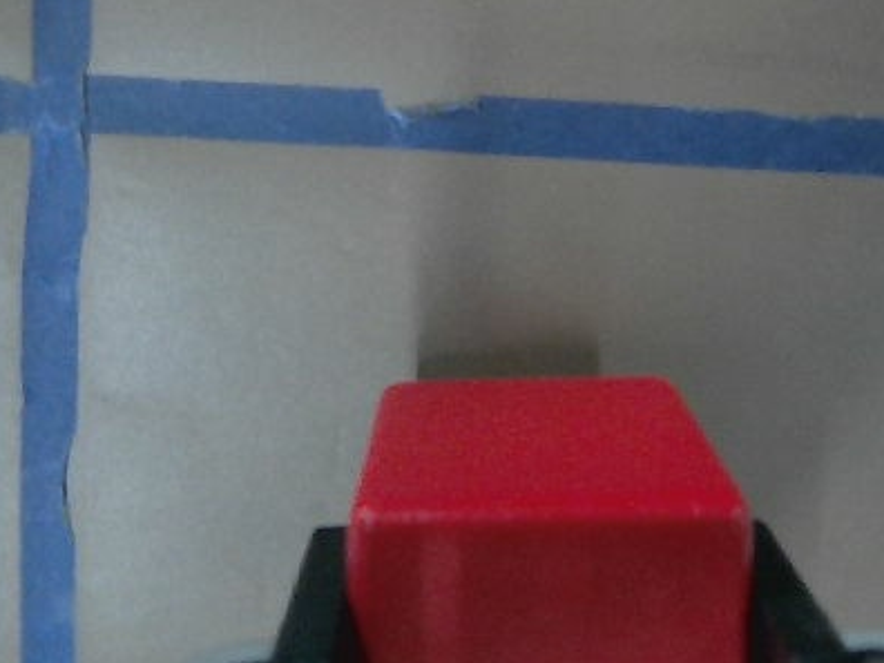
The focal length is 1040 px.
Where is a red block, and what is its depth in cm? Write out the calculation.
Location: (552, 534)
Edges: (349, 560), (748, 560)
Size in pixels = 748 - 349 = 399 px
True size ~ 4.9 cm
Distance from the camera = focal length * true size / size in pixels = 1040 * 4.9 / 399 = 12.8 cm
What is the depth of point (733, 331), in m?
0.181
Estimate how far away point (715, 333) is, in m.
0.181
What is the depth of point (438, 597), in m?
0.127
